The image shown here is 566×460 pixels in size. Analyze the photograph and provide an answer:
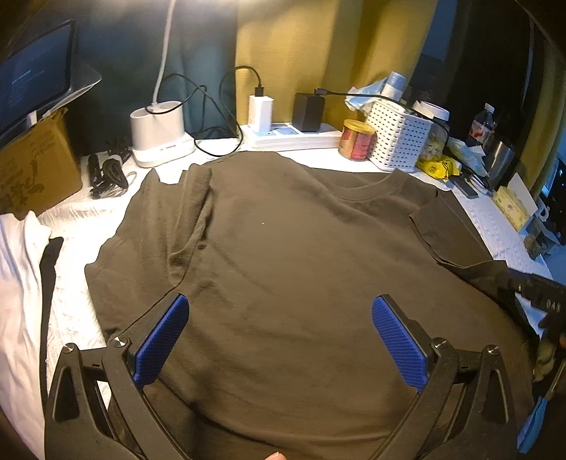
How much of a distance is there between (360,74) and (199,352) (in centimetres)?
48.4

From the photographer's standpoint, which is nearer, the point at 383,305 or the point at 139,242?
the point at 383,305

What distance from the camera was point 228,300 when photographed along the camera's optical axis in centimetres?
14.9

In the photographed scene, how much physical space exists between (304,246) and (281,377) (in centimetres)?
11.4

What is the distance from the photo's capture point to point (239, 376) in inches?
4.53

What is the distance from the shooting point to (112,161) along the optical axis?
0.746 ft

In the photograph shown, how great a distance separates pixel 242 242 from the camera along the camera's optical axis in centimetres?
18.4

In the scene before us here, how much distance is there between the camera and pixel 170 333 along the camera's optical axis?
0.08m

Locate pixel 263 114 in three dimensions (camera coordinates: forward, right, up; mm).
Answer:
(301, -27, 184)

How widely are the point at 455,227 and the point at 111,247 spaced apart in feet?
1.39

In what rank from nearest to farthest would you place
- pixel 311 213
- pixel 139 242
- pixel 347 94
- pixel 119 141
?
pixel 139 242
pixel 311 213
pixel 119 141
pixel 347 94

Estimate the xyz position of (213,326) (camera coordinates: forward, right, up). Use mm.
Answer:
(134, -47, -65)

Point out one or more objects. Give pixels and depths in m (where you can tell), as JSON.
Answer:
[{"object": "snack jar", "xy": [437, 129], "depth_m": 0.303}, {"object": "power strip", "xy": [293, 136], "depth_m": 0.327}, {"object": "cardboard box", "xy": [33, 159]}, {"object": "white basket", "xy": [398, 140], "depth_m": 0.301}]

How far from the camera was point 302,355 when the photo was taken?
5.03 inches

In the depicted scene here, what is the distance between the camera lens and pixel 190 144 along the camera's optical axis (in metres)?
0.30

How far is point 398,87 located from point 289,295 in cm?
37.9

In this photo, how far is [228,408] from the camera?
0.318ft
